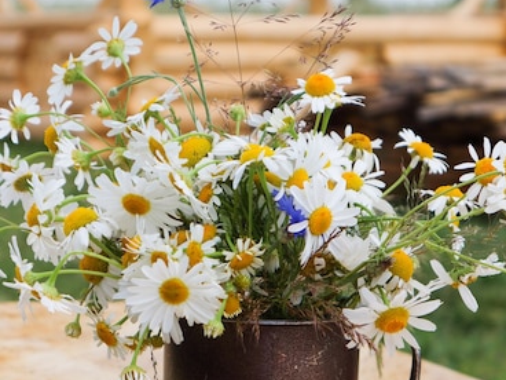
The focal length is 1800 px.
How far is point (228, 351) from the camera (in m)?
0.780
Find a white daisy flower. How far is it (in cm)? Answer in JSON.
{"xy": [172, 296], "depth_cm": 73.4}
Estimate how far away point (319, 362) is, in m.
0.788
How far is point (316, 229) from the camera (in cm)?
73.8
